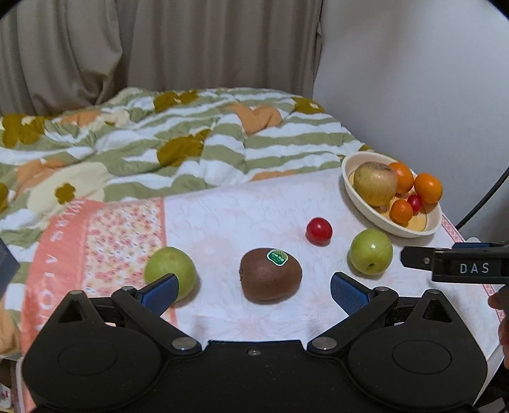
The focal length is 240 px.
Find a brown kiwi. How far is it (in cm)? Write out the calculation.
Pixel: (270, 275)
Opposite edges: (239, 276), (302, 276)
Size in pixels = 302 - 239 = 63 px
Actual size ~ 6.1 cm
Distance = focal length * actual size / size in pixels = 240 * 6.1 / 63 = 23.2 cm
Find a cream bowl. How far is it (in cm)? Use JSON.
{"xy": [356, 195], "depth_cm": 30.6}
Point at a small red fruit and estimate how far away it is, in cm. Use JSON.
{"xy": [319, 231], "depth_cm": 27.5}
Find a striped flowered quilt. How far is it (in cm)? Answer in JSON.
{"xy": [178, 140], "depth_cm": 69.6}
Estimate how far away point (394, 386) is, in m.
0.04
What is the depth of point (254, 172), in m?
0.66
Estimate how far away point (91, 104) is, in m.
0.93
